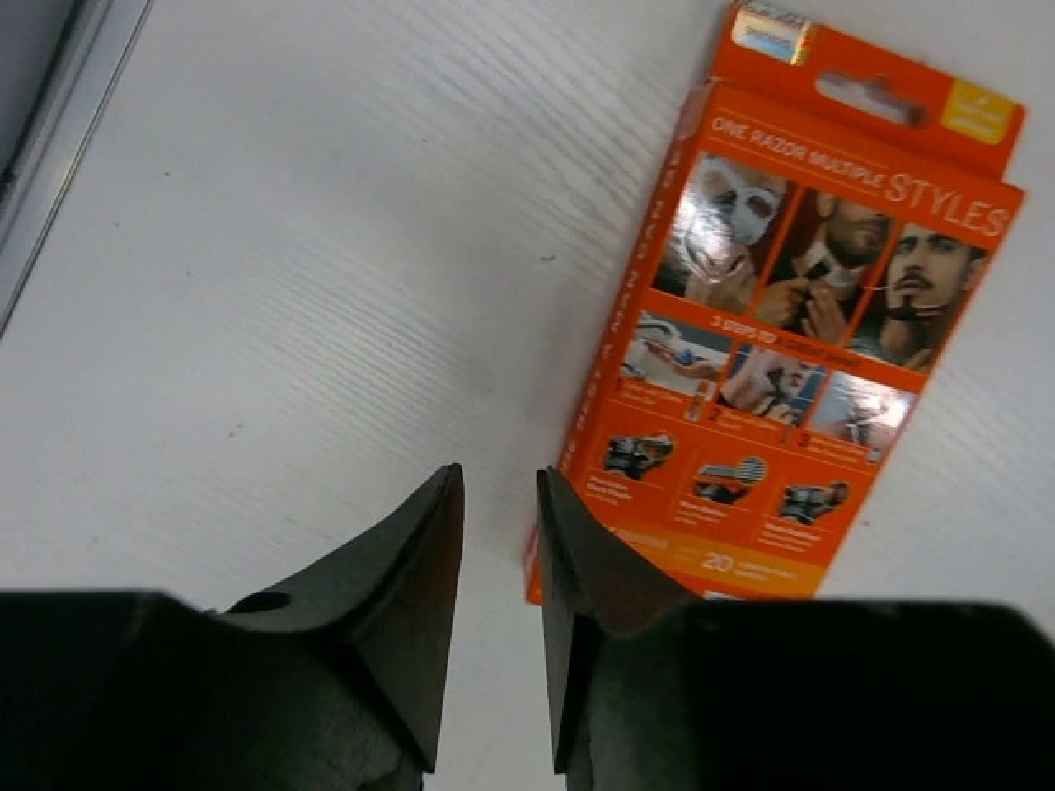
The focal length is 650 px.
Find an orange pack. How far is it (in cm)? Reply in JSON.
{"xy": [833, 210], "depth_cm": 18.4}
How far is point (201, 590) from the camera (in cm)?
24.9
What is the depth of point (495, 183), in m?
0.203
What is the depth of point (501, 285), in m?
0.214
